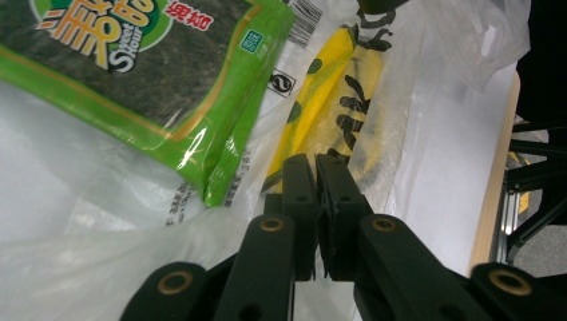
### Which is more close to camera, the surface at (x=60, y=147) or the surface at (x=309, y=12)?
the surface at (x=60, y=147)

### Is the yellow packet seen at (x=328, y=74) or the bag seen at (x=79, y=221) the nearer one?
the bag

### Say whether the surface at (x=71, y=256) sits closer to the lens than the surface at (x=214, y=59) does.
yes

